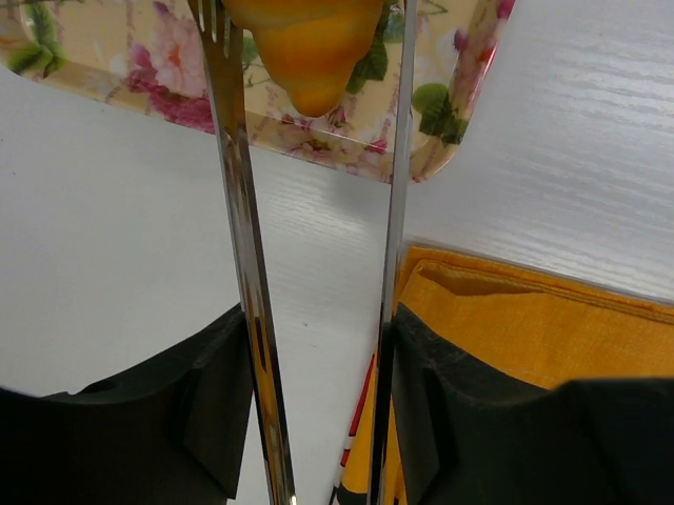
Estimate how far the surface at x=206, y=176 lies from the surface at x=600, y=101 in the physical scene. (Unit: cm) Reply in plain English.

roughly 17.2 centimetres

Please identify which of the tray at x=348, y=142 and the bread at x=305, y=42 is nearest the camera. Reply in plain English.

The bread is nearer.

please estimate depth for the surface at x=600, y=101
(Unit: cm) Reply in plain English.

Its depth is about 15.5 centimetres.

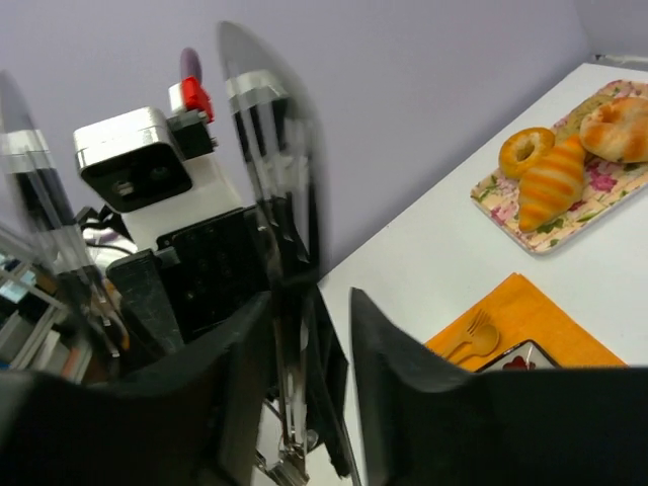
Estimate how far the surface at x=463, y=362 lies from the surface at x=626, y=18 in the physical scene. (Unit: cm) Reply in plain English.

roughly 61.9 centimetres

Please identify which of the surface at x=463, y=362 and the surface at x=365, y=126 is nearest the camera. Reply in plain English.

The surface at x=463, y=362 is nearer.

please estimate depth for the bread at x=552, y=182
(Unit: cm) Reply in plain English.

Its depth is about 54.1 centimetres.

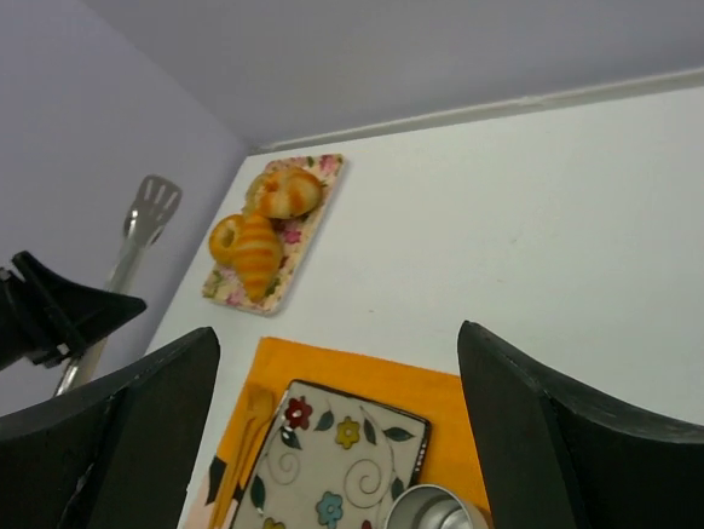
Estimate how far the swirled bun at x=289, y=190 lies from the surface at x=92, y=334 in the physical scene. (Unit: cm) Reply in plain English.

roughly 38.7 centimetres

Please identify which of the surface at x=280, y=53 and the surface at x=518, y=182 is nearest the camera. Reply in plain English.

The surface at x=518, y=182 is nearer.

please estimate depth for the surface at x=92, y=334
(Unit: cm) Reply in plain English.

Its depth is about 43.7 centimetres.

